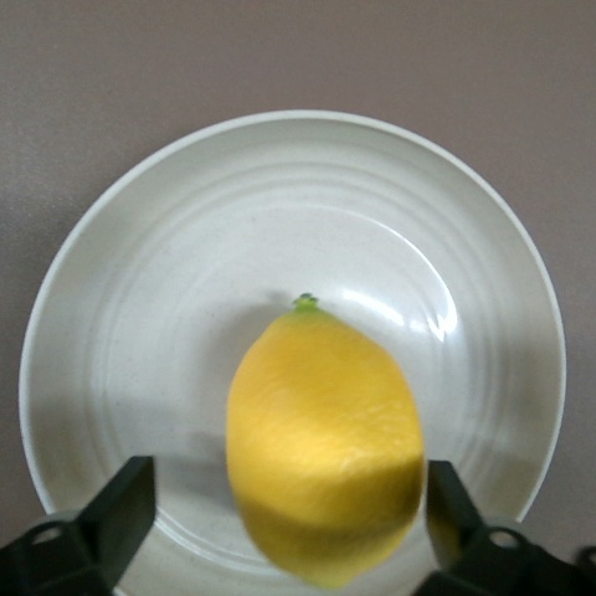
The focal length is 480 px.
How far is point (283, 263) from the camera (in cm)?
17.8
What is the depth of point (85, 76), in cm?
17.0
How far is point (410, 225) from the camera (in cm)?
18.4
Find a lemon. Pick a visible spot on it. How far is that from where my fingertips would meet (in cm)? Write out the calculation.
Where the fingertips would meet: pixel (291, 485), depth: about 16.4 cm
Lemon: pixel (327, 462), depth: about 12.8 cm
Ahead = object depth - fingertip depth = 12.8 - 16.4 = -3.6 cm
Right of the fingertips: about 1.2 cm
Down from the fingertips: about -2.0 cm
Straight-line distance = sqrt(ahead^2 + right^2 + down^2) = sqrt((-3.6)^2 + 1.2^2 + (-2.0)^2) = 4.3 cm
